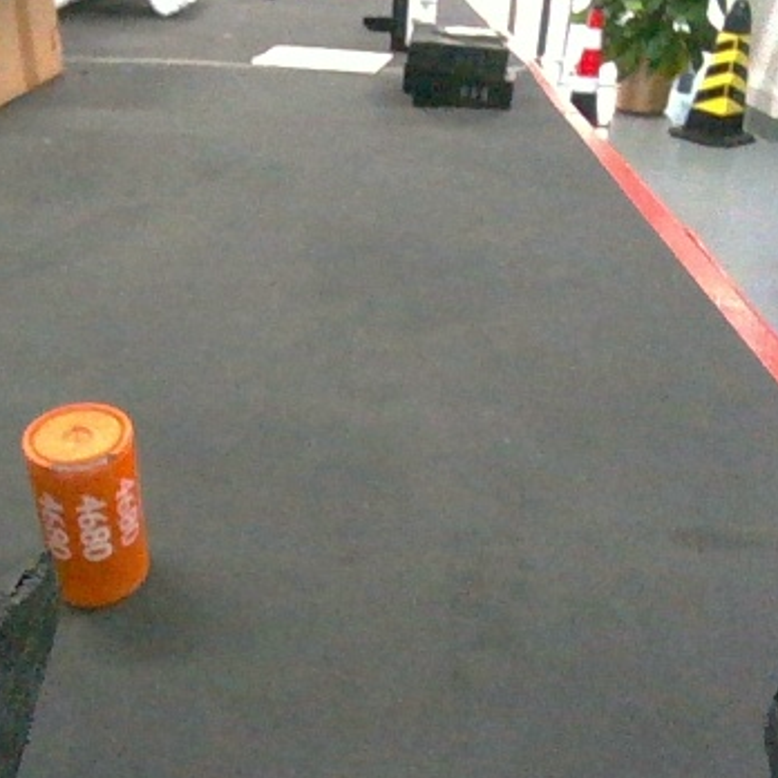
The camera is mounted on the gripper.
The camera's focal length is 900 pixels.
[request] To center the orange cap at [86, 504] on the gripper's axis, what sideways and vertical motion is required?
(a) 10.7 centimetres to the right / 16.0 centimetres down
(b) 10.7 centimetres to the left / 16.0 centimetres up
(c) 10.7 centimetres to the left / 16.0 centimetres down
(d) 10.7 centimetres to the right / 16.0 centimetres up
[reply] c
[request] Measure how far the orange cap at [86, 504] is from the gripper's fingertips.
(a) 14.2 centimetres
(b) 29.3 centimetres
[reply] b
